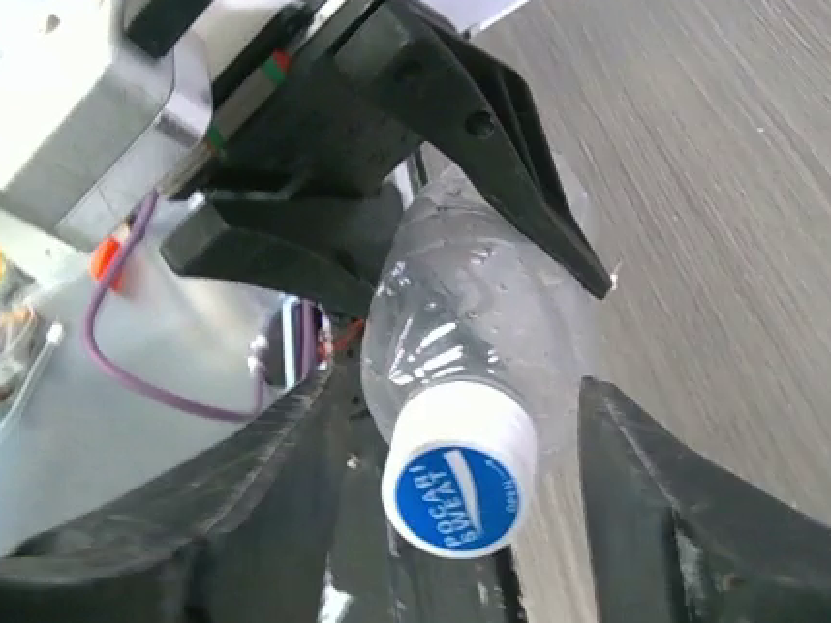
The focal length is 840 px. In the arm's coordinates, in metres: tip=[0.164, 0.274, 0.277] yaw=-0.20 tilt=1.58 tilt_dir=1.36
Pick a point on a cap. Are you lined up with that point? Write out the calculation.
Cap: at (461, 465)
Going straight down, the gripper lands at: (502, 435)
Offset right in the image ≈ -0.008 m
Offset up in the image ≈ -0.006 m
Image right, in the arm's axes = (cos(yaw), sin(yaw)) = (cos(-0.20), sin(-0.20)) = (0.980, -0.199)
Image up, in the arm's axes = (-sin(yaw), cos(yaw)) = (0.199, 0.980)
Move = offset right · image right + offset up · image up = -0.008 · (0.980, -0.199) + (-0.006) · (0.199, 0.980) = (-0.009, -0.004) m
Target = tip + move = (0.164, 0.274) + (-0.009, -0.004) = (0.155, 0.270) m
Length of the move = √((-0.009)² + (-0.004)²) = 0.010 m
Lined up (within 0.02 m)? 0.010 < 0.02, so yes
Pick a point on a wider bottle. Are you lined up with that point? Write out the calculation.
Wider bottle: at (479, 339)
Going straight down, the gripper lands at: (502, 435)
Offset right in the image ≈ -0.012 m
Offset up in the image ≈ 0.036 m
Image right, in the arm's axes = (cos(yaw), sin(yaw)) = (cos(-0.20), sin(-0.20)) = (0.980, -0.199)
Image up, in the arm's axes = (-sin(yaw), cos(yaw)) = (0.199, 0.980)
Move = offset right · image right + offset up · image up = -0.012 · (0.980, -0.199) + 0.036 · (0.199, 0.980) = (-0.005, 0.038) m
Target = tip + move = (0.164, 0.274) + (-0.005, 0.038) = (0.159, 0.312) m
Length of the move = √((-0.005)² + 0.038²) = 0.038 m
Lined up (within 0.02 m)? 0.038 ≥ 0.02, so no
